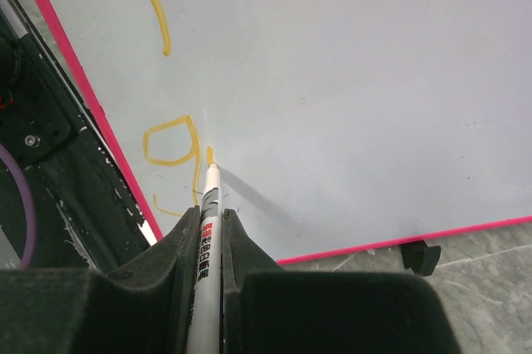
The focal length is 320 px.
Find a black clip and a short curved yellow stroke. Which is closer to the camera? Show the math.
Black clip: pixel (420, 256), depth: about 24.0 cm
Short curved yellow stroke: pixel (165, 31), depth: about 13.7 cm
Comparison: 13.7 < 24.0
Closer to the camera: short curved yellow stroke
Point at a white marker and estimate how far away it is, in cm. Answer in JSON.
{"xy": [204, 322], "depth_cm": 8.6}
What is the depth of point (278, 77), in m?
0.154
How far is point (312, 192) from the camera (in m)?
0.206
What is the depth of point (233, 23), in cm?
13.7
